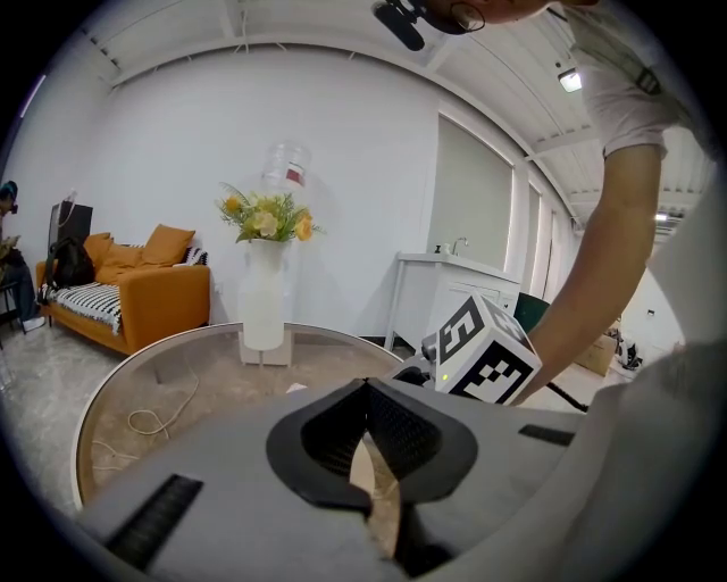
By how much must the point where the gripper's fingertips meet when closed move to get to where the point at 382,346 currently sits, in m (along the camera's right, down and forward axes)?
(0.151, 0.424, 1.350)

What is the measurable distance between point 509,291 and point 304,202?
1.712 m

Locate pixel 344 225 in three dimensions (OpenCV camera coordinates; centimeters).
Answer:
(-14.1, -48.4, 120.3)

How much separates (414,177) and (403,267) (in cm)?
78.6

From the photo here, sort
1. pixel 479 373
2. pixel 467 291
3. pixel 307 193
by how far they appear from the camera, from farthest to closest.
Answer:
pixel 307 193
pixel 467 291
pixel 479 373

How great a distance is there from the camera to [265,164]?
779mm

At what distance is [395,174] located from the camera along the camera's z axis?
1222 millimetres

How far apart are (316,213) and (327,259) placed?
346 millimetres

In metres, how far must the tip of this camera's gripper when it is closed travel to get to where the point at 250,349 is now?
0.369

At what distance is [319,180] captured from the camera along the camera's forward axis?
1093mm

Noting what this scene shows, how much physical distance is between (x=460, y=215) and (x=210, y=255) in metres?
2.225

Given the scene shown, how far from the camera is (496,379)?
3.70 inches

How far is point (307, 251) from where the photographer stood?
1.169 metres

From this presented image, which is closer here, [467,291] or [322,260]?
[467,291]

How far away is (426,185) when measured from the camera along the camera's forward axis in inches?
51.44

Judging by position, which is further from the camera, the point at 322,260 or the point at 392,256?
the point at 392,256

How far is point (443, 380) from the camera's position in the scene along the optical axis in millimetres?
113

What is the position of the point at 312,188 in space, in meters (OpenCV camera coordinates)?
(-0.365, -0.742, 1.093)

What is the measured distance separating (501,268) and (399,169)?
69.40 inches

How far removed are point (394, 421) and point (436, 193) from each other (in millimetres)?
1799

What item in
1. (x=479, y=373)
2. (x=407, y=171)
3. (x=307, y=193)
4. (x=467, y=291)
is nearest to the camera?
(x=479, y=373)

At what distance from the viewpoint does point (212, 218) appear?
94.3 cm

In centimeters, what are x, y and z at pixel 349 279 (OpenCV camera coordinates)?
(-11.1, -9.5, 128.4)

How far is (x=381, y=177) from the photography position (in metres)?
1.198

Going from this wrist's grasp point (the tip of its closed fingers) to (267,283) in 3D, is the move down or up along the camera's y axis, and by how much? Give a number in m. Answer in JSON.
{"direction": "up", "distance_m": 0.071}

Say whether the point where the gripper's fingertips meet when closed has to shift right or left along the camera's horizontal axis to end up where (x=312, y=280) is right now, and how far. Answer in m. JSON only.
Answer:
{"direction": "left", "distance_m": 0.380}
